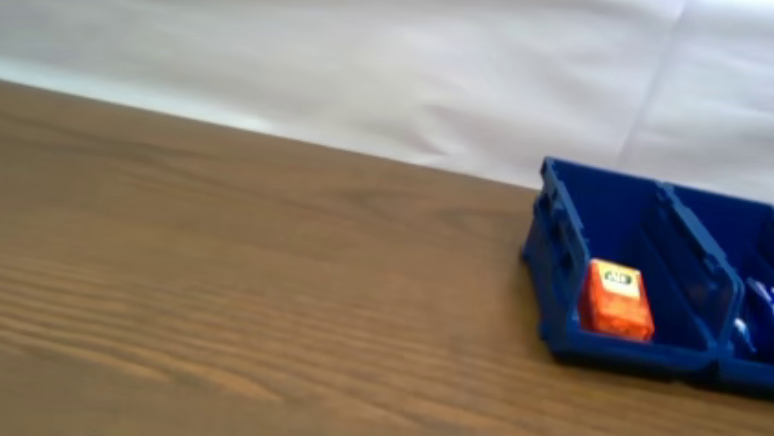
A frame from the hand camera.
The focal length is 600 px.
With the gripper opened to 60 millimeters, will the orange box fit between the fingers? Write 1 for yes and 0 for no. 1
